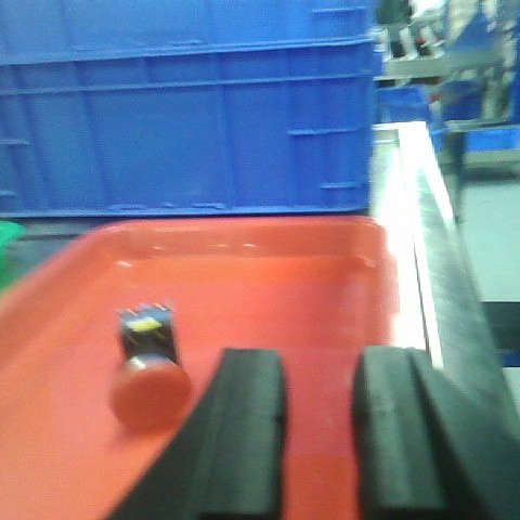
[request] Would a 1cm slot accommodate the red-capped button widthwise?
1. Yes 2. No
[reply] 2
[request] Camera distance of the red-capped button?
1. 26cm 2. 13cm
[reply] 1
[request] Give the true size of the red-capped button along its longest axis.
1. 15cm 2. 7cm 3. 3cm
[reply] 2
